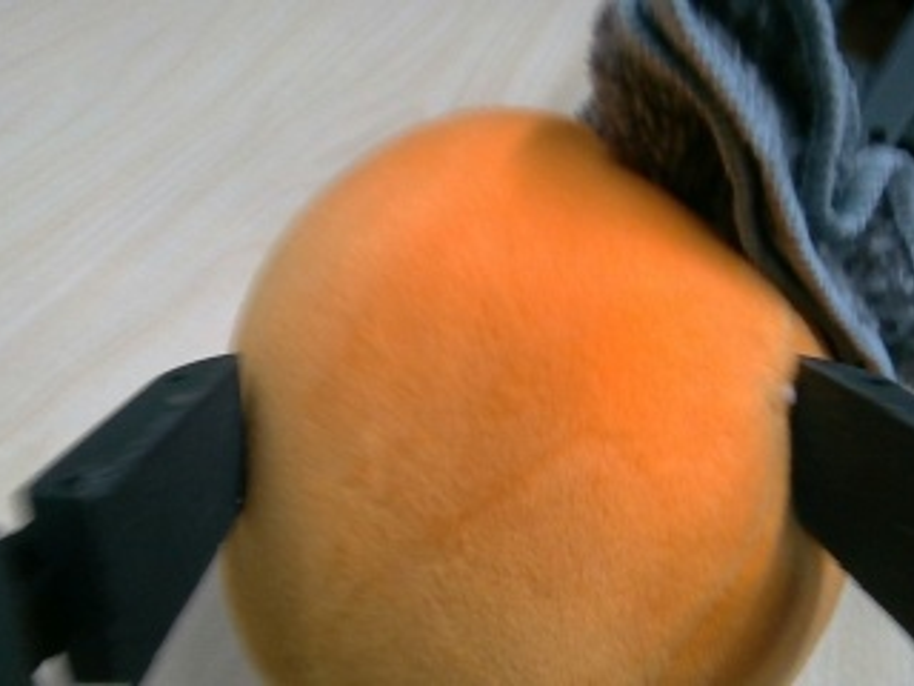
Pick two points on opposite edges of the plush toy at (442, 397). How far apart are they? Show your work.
Real size ≈ 8.0 cm
Endpoints: (247, 397), (784, 397)
Size in pixels = 784 - 247 = 537 px
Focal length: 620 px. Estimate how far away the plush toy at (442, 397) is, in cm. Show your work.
Depth = focal length * real size / size in pixels = 620 * 8.0 / 537 = 9.2 cm
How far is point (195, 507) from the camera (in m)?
0.077
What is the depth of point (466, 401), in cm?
9.5
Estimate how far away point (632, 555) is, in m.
0.081
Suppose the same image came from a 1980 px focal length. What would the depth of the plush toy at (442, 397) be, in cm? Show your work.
Depth = focal length * real size / size in pixels = 1980 * 8.0 / 537 = 29.5 cm
